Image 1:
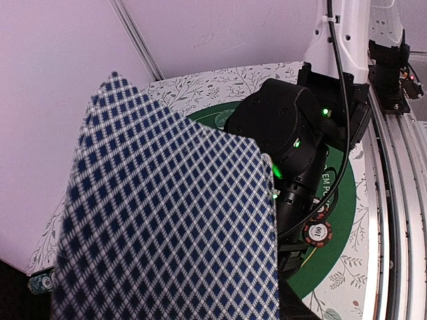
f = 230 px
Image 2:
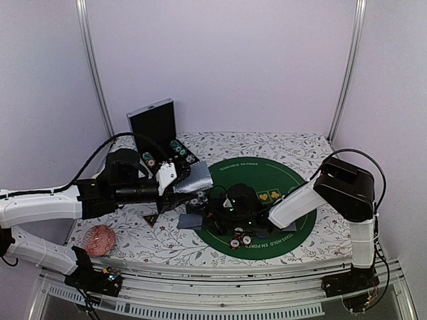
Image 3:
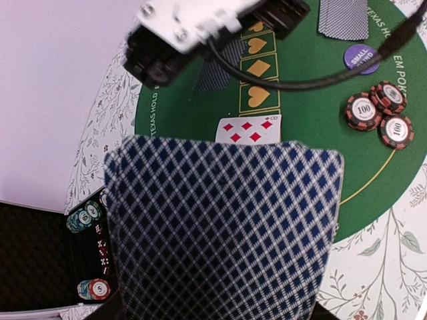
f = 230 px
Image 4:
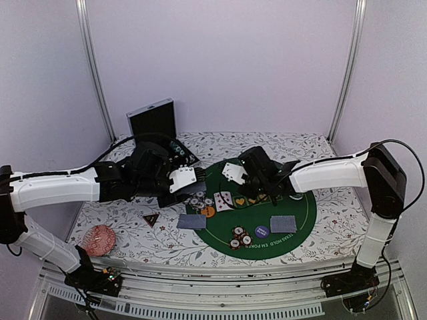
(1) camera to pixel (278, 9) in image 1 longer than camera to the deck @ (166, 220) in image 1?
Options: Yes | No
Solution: Yes
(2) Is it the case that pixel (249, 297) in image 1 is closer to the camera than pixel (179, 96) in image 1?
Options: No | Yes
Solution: Yes
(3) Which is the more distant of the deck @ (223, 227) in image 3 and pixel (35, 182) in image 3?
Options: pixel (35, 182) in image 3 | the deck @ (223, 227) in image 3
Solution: pixel (35, 182) in image 3
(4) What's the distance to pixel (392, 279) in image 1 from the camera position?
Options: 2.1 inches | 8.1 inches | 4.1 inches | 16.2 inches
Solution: 8.1 inches
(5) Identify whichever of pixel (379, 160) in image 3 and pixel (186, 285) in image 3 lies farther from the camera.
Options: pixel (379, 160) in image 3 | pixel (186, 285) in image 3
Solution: pixel (379, 160) in image 3
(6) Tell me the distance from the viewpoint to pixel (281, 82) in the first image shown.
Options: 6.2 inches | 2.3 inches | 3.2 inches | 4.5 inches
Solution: 6.2 inches
